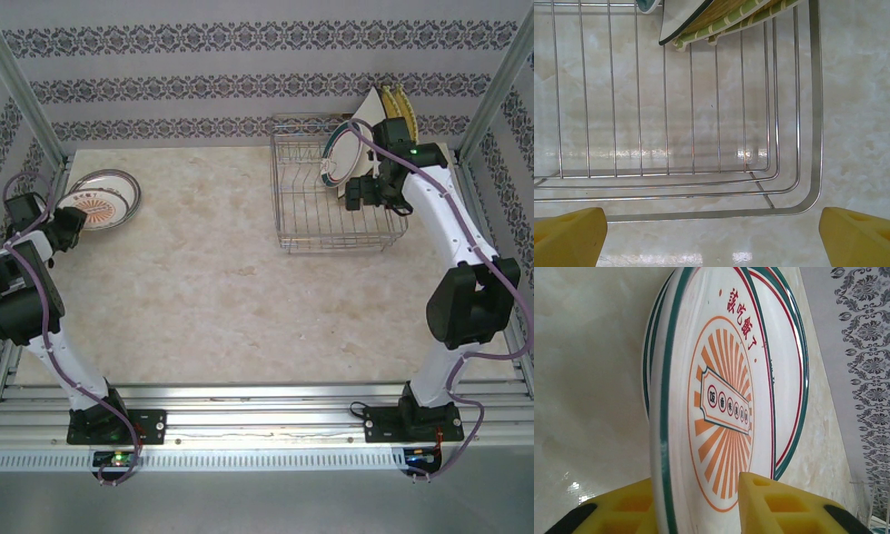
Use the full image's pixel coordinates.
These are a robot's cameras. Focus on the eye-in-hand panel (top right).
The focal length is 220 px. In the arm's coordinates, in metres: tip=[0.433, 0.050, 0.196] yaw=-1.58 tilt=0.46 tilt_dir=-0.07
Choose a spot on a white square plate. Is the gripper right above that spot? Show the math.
White square plate: at (683, 22)
Where the gripper would land: (708, 165)
Offset right in the picture ≈ -0.022 m
Offset up in the picture ≈ 0.139 m
Picture right, in the arm's axes = (cos(yaw), sin(yaw)) = (cos(-1.58), sin(-1.58)) = (-0.009, -1.000)
Picture up, in the arm's axes = (-sin(yaw), cos(yaw)) = (1.000, -0.009)
Move = offset right · picture right + offset up · picture up = -0.022 · (-0.009, -1.000) + 0.139 · (1.000, -0.009) = (0.139, 0.021) m
Target = tip + move = (0.433, 0.050) + (0.139, 0.021) = (0.572, 0.071) m
Distance to move = √(0.139² + 0.021²) = 0.141 m
Lined up (within 0.02 m)? 0.141 ≥ 0.02, so no
